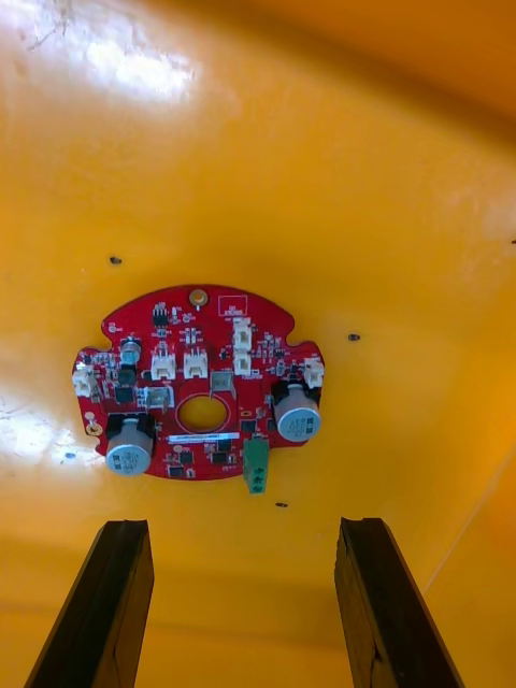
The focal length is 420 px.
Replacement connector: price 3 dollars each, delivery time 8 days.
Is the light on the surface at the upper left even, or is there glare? There is bright glare
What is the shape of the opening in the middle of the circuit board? The opening is a round hole.
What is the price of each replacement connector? 3 dollars
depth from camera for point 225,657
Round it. Approximately 8 inches.
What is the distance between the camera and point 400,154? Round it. 6 inches from the camera.
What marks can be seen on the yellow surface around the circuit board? There are a few small dark specks scattered on it.
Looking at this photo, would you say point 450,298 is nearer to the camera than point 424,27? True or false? False
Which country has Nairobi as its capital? Kenya
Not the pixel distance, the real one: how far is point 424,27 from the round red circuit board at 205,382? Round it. The distance is about 5 inches.
